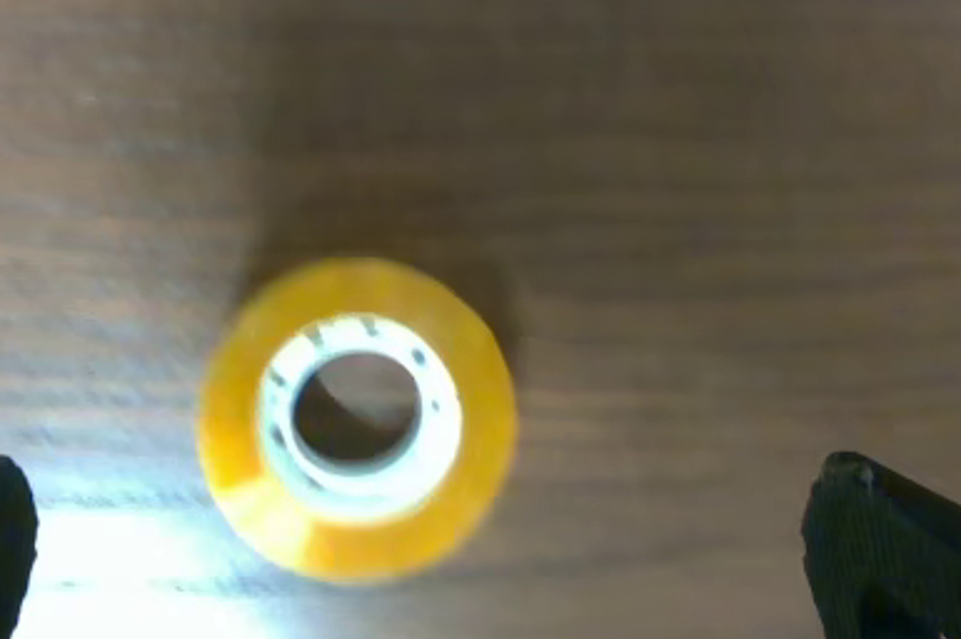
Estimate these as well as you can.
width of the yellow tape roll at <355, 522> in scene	55 mm.
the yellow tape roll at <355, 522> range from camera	140 mm.
